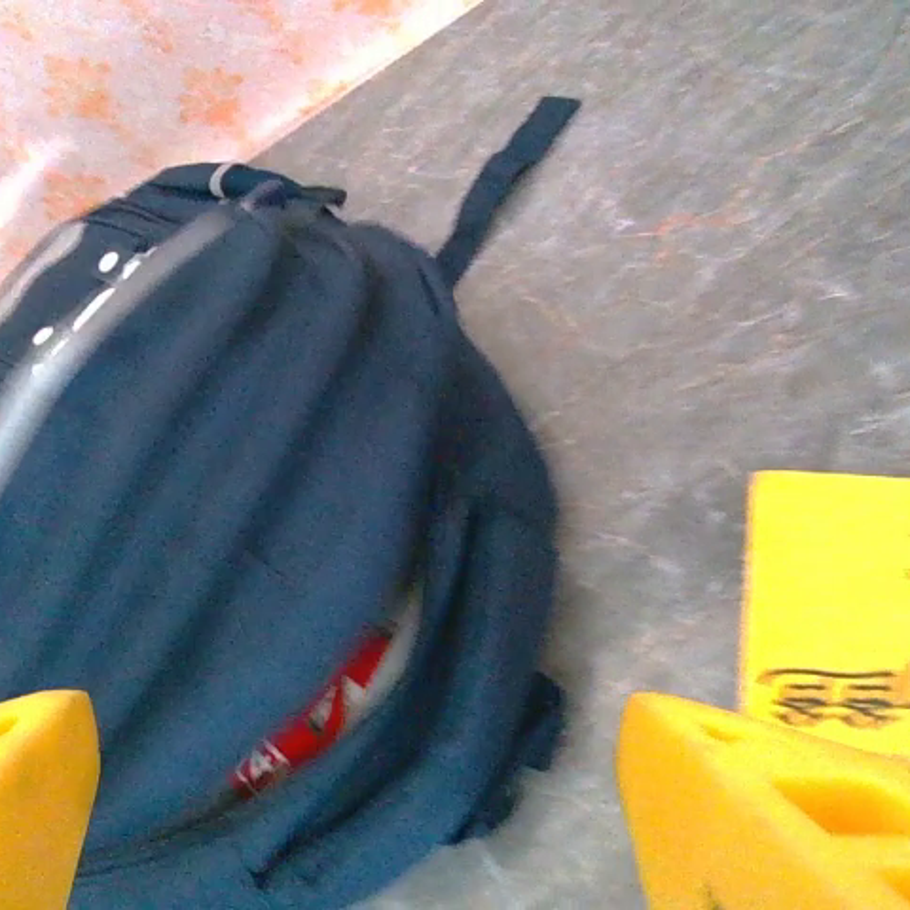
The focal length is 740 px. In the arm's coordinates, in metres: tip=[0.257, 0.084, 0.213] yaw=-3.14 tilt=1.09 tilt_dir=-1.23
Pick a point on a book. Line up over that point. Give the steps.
Book: at (850, 554)
Spot straight below the gripper: (684, 823)
Error right in the picture ≈ 0.069 m
Error up in the picture ≈ 0.072 m
Picture right, in the arm's axes = (cos(yaw), sin(yaw)) = (cos(-3.14), sin(-3.14)) = (-1.000, -0.002)
Picture up, in the arm's axes = (-sin(yaw), cos(yaw)) = (0.002, -1.000)
Move = error right · picture right + error up · picture up = 0.069 · (-1.000, -0.002) + 0.072 · (0.002, -1.000) = (-0.069, -0.072) m
Goal = tip + move = (0.257, 0.084) + (-0.069, -0.072) = (0.188, 0.012) m
Length of the move = √((-0.069)² + (-0.072)²) = 0.100 m
Lined up already (within 0.02 m)? 0.100 ≥ 0.02, so no
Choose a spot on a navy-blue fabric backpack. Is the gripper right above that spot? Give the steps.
Navy-blue fabric backpack: at (177, 550)
Spot straight below the gripper: (684, 823)
Error right in the picture ≈ -0.122 m
Error up in the picture ≈ 0.080 m
Picture right, in the arm's axes = (cos(yaw), sin(yaw)) = (cos(-3.14), sin(-3.14)) = (-1.000, -0.002)
Picture up, in the arm's axes = (-sin(yaw), cos(yaw)) = (0.002, -1.000)
Move = error right · picture right + error up · picture up = -0.122 · (-1.000, -0.002) + 0.080 · (0.002, -1.000) = (0.122, -0.080) m
Goal = tip + move = (0.257, 0.084) + (0.122, -0.080) = (0.379, 0.004) m
Length of the move = √(0.122² + (-0.080)²) = 0.146 m
Lined up (within 0.02 m)? 0.146 ≥ 0.02, so no
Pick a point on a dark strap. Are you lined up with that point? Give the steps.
Dark strap: at (546, 122)
Spot straight below the gripper: (684, 823)
Error right in the picture ≈ 0.004 m
Error up in the picture ≈ 0.351 m
Picture right, in the arm's axes = (cos(yaw), sin(yaw)) = (cos(-3.14), sin(-3.14)) = (-1.000, -0.002)
Picture up, in the arm's axes = (-sin(yaw), cos(yaw)) = (0.002, -1.000)
Move = error right · picture right + error up · picture up = 0.004 · (-1.000, -0.002) + 0.351 · (0.002, -1.000) = (-0.003, -0.351) m
Goal = tip + move = (0.257, 0.084) + (-0.003, -0.351) = (0.254, -0.267) m
Length of the move = √((-0.003)² + (-0.351)²) = 0.351 m
Lined up (within 0.02 m)? 0.351 ≥ 0.02, so no
